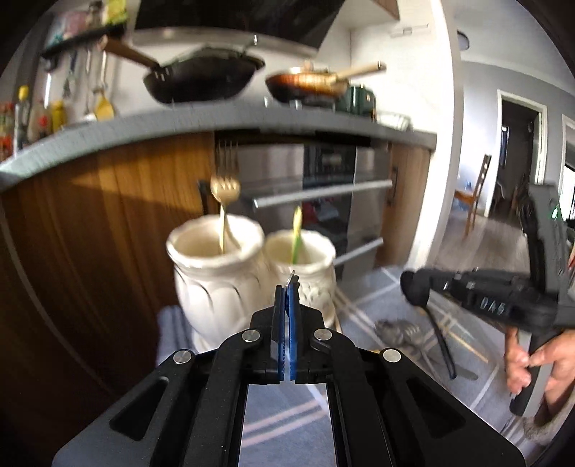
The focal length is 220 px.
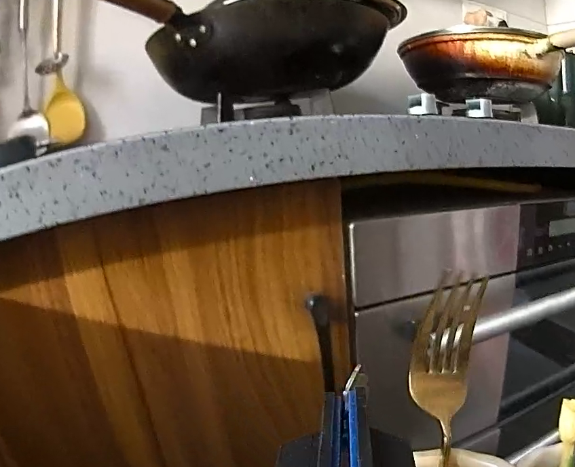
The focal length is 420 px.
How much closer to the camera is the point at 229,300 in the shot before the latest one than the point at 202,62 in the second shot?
315 mm

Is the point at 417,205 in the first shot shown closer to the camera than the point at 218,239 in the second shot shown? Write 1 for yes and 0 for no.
0

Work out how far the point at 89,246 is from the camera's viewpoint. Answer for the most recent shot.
270 mm

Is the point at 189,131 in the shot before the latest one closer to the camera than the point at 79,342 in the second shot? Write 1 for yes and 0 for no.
0

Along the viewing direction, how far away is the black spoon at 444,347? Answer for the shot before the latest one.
224 mm

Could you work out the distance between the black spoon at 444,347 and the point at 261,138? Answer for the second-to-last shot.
523 mm

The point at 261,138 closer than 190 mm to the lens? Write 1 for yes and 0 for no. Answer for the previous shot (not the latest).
0

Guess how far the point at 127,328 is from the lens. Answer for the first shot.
371 mm

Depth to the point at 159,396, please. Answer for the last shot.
302 mm

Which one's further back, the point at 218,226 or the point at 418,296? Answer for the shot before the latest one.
the point at 218,226

